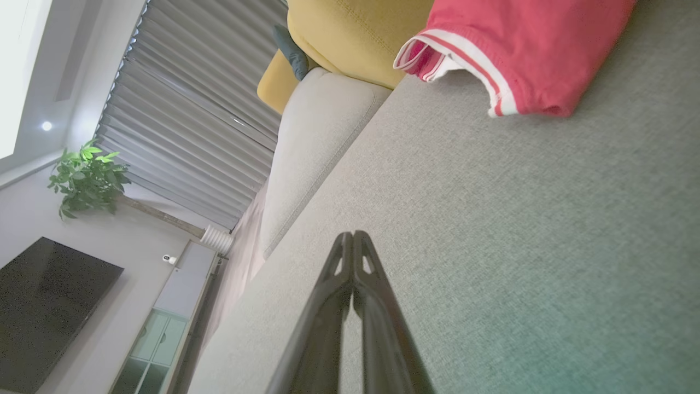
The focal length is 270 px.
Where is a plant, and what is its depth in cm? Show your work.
Pixel: (87, 177)
Endpoints: (78, 152), (102, 211)
Size in the image = sqrt((102 - 78)^2 + (211 - 152)^2) = 64 px
Actual size ≈ 64.7 cm
Depth = focal length * actual size / size in the image = 270 * 64.7 / 64 = 273.0 cm
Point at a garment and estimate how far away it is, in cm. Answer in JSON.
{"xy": [525, 49], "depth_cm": 15.2}
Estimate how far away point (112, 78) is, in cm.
301.9
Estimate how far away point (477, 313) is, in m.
0.142
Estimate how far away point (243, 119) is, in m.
3.604
